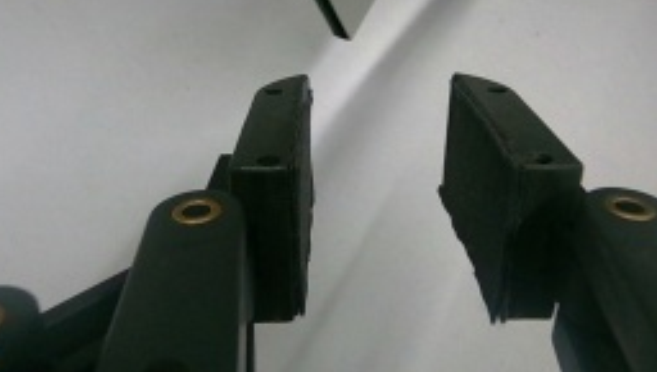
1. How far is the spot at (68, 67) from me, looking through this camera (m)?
0.155 meters
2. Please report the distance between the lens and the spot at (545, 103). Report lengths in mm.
175 millimeters
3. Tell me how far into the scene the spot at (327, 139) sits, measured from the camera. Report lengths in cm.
15.7 centimeters
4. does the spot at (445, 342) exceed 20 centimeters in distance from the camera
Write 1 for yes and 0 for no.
0
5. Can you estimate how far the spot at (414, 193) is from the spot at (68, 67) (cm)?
10.2 centimeters
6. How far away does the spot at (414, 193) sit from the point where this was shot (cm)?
15.4 centimeters
